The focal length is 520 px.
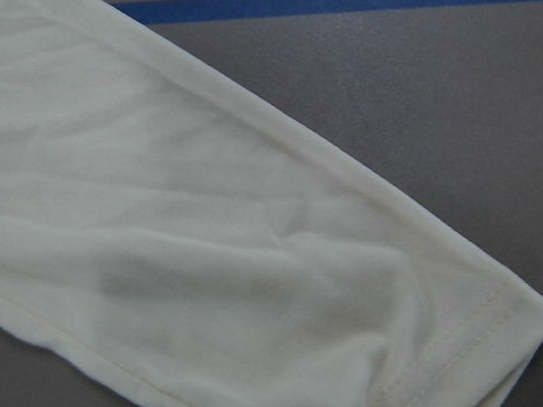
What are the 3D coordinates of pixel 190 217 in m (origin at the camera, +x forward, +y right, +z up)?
(0.185, -0.028, -0.005)

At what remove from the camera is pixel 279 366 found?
6.67 inches

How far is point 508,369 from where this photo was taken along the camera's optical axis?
158 millimetres

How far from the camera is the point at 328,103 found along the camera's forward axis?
19.0cm

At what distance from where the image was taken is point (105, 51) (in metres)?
0.20

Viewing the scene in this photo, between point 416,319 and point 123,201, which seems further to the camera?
point 123,201

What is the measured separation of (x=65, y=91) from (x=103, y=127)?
22 millimetres

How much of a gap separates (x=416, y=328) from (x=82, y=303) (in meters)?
0.11

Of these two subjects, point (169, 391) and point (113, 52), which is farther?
point (113, 52)

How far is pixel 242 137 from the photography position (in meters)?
0.19

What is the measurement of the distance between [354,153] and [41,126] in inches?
4.58

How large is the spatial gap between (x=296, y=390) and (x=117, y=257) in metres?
0.08

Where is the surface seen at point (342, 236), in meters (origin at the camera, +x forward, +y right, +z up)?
(0.178, 0.024, -0.011)

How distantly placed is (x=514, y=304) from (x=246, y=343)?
0.09 meters

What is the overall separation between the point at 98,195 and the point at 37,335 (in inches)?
2.04

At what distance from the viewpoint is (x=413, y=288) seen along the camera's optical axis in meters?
0.17

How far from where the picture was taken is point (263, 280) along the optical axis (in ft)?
0.58

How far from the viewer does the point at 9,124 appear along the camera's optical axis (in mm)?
200

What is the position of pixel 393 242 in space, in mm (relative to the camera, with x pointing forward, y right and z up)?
(175, 41, -13)

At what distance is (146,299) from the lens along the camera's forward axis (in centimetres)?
18.0
